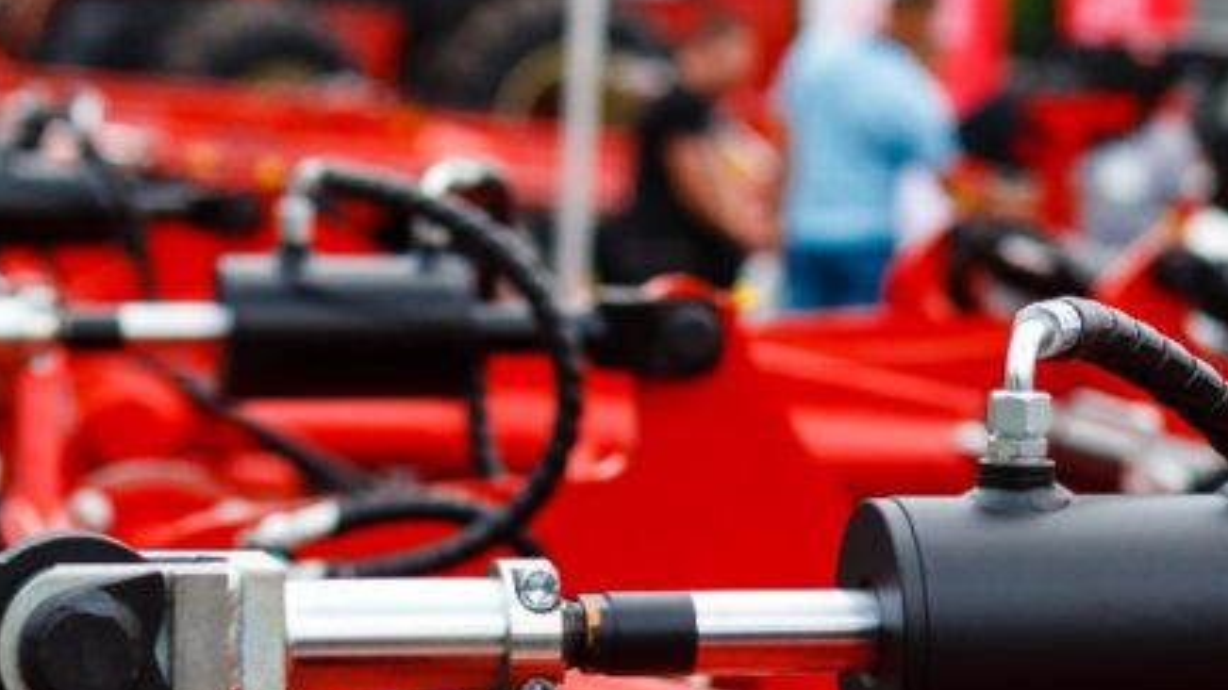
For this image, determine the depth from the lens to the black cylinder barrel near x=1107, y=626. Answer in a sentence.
The z-distance from the camera to the black cylinder barrel near x=1107, y=626 is 2.02 metres.
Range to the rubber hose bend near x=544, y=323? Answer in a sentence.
The distance between the camera and the rubber hose bend near x=544, y=323 comes out to 3.38 metres.
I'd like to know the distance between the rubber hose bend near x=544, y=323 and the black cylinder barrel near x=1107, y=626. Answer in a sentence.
Measured point to point, the rubber hose bend near x=544, y=323 and the black cylinder barrel near x=1107, y=626 are 1.42 metres apart.
